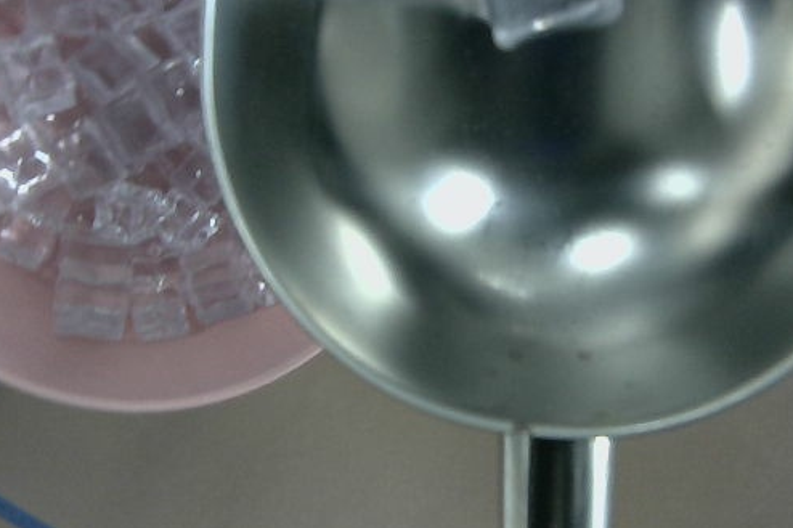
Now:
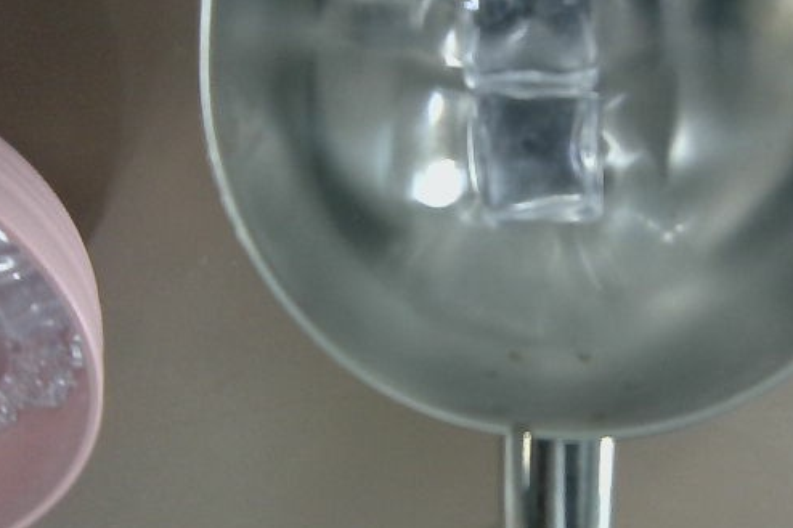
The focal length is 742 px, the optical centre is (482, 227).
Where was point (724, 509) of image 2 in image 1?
out of view
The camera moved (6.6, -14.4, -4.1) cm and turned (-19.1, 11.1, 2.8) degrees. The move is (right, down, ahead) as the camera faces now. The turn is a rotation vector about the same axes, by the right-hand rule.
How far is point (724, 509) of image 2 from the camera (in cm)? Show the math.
In image 1: out of view, so can't triangulate
Depth by eye ~ 52.3 cm
